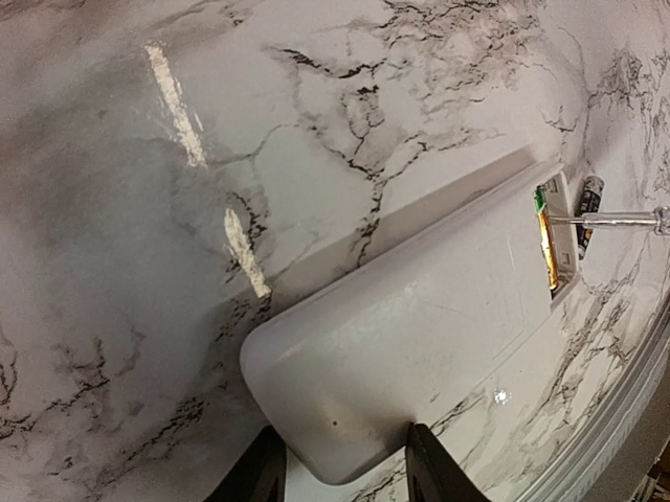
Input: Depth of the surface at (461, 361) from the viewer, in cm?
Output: 9 centimetres
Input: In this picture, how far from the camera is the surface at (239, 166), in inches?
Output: 3 inches
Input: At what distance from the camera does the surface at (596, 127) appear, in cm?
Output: 15 centimetres
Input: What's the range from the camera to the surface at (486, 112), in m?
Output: 0.11 metres
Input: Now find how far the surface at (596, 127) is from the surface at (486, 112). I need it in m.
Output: 0.09 metres
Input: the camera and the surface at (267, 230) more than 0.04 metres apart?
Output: yep
